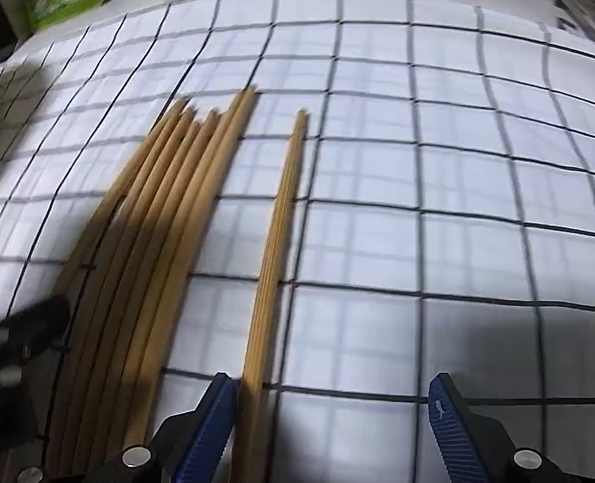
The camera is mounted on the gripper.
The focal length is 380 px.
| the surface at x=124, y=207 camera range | 7 in. |
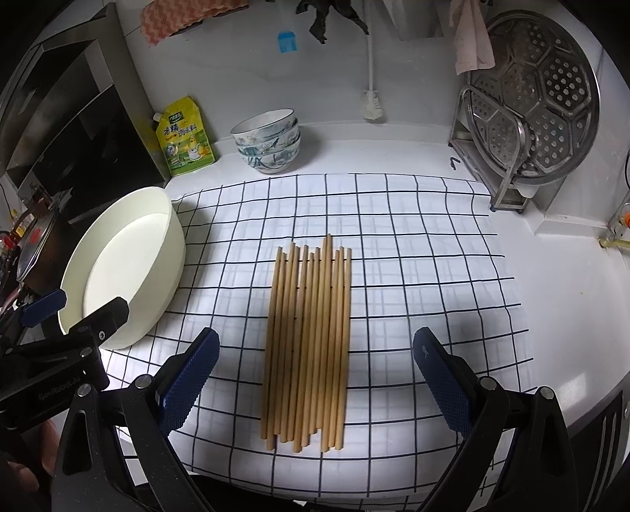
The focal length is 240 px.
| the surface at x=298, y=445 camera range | 8 in. |
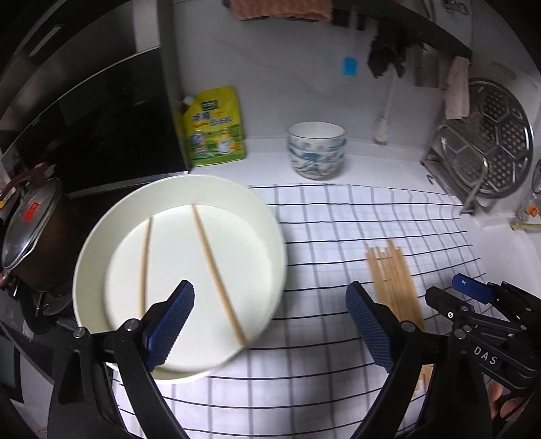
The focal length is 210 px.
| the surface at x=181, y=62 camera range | 12 in. |
